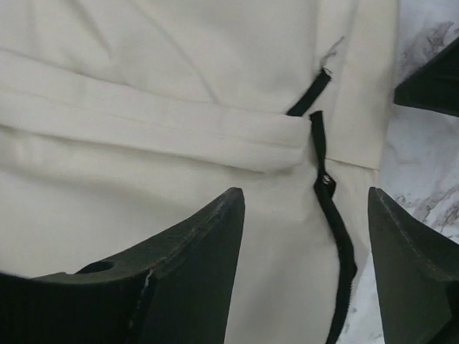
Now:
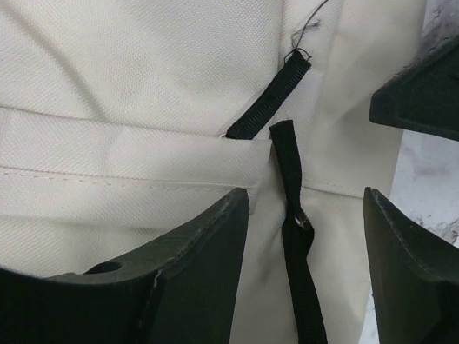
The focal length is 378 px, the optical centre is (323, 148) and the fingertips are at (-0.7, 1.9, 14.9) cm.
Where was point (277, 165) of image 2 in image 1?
[313, 141]
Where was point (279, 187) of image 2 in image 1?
[314, 153]
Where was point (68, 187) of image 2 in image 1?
[200, 139]
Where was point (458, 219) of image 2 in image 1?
[430, 197]
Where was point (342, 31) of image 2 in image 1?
[347, 61]
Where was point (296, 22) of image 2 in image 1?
[322, 52]
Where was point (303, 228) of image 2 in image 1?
[328, 184]
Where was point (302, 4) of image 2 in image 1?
[325, 43]
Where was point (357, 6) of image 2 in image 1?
[356, 46]
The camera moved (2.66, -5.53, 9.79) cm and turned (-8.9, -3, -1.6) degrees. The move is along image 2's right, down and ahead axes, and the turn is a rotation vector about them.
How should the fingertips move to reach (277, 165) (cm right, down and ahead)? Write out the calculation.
Match in image 1: (313, 141)
Lens distortion: small
Corrected for the turn = (313, 141) rotated by (8.9, 3, 1.6) degrees = (334, 82)
Shift in y = 82 - 165 = -83 px
Pixels from centre = 82 - 148 = -66 px
Depth = (focal length * move down - pixels from centre * move ahead) / shift = (378 * (-5.53) - (-66) * 9.79) / (-83) = (-2090.34 - (-646.14)) / (-83) = -1444.2 / (-83) = 17.4 cm
Right of the camera = (x - centre x) * depth / focal length = (277 - 323) * 17.4 / 378 = -2.1 cm
Down from the camera = (y - centre y) * depth / focal length = (165 - 148) * 17.4 / 378 = 0.8 cm
From the fingertips = (right, down, depth) - fingertips = (-2.1, 0.8, 17.4) - (-0.7, 1.9, 14.9) = (-1.4, -1.1, 2.5) cm
Between the fingers? no
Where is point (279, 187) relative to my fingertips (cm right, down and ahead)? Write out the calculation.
Match in image 1: (314, 153)
Lens distortion: small
Corrected for the turn = (314, 153) rotated by (8.9, 3, 1.6) degrees = (335, 94)
Shift in y = 94 - 187 = -93 px
Pixels from centre = 94 - 148 = -54 px
Depth = (focal length * move down - pixels from centre * move ahead) / shift = (378 * (-5.53) - (-54) * 9.79) / (-93) = (-2090.34 - (-528.66)) / (-93) = -1561.68 / (-93) = 16.8 cm
Right of the camera = (x - centre x) * depth / focal length = (279 - 323) * 16.8 / 378 = -2.0 cm
Down from the camera = (y - centre y) * depth / focal length = (187 - 148) * 16.8 / 378 = 1.7 cm
From the fingertips = (right, down, depth) - fingertips = (-2.0, 1.7, 16.8) - (-0.7, 1.9, 14.9) = (-1.3, -0.2, 1.9) cm
Between the fingers? maybe
